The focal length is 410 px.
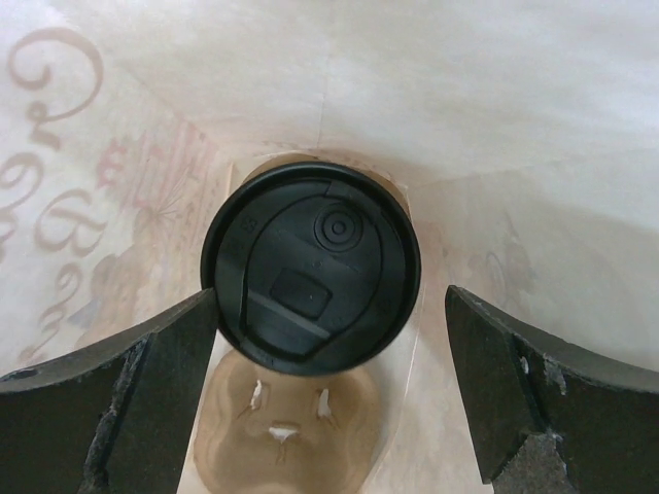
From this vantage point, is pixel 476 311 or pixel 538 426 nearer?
pixel 538 426

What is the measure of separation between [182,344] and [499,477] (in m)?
0.092

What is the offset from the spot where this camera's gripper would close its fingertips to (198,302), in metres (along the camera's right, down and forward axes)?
(-0.042, -0.001, -0.020)

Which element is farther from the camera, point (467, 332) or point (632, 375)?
point (467, 332)

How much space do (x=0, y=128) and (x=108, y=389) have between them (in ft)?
0.365

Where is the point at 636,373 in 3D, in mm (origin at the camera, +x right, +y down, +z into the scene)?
(56, 23, 74)

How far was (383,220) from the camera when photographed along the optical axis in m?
0.165

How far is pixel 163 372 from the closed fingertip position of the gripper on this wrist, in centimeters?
6.5

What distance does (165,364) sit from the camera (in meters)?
0.103

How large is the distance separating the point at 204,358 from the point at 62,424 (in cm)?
6.9

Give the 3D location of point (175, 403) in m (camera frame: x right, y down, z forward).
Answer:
(-0.044, 0.043, 0.110)

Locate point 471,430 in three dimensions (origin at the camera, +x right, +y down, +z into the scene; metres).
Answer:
(0.041, 0.055, 0.122)

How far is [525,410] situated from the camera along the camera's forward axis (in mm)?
86

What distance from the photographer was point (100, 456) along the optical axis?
76mm

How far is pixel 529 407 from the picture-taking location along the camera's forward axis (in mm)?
85

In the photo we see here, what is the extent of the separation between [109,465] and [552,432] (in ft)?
0.282

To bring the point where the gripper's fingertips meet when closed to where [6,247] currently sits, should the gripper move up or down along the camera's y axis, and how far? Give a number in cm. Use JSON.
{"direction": "up", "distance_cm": 1.9}

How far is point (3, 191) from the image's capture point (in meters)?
0.143

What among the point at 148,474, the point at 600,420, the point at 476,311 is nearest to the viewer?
the point at 600,420

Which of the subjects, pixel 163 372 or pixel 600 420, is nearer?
pixel 600 420

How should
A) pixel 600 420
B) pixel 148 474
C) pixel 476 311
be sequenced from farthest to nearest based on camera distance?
pixel 476 311 → pixel 148 474 → pixel 600 420

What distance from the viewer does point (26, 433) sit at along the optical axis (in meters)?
0.058

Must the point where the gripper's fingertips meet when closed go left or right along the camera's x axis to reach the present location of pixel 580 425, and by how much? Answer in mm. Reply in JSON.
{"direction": "right", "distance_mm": 43}

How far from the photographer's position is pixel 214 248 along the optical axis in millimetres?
161

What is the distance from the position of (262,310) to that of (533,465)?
0.108m

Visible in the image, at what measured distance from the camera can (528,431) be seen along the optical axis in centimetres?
8.5
